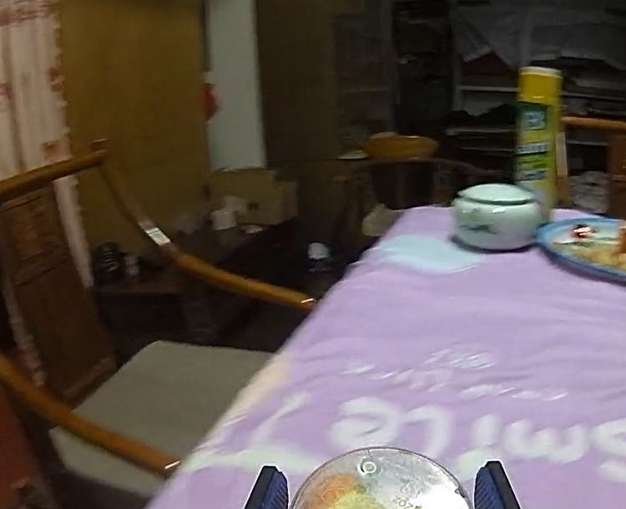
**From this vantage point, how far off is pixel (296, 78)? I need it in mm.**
2486mm

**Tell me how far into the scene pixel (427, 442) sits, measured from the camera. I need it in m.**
0.344m

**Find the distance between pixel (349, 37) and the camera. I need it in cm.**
269.6cm

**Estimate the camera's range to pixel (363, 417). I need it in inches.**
15.0in

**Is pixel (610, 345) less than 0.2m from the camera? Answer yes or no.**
no

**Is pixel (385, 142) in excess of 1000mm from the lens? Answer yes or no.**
yes

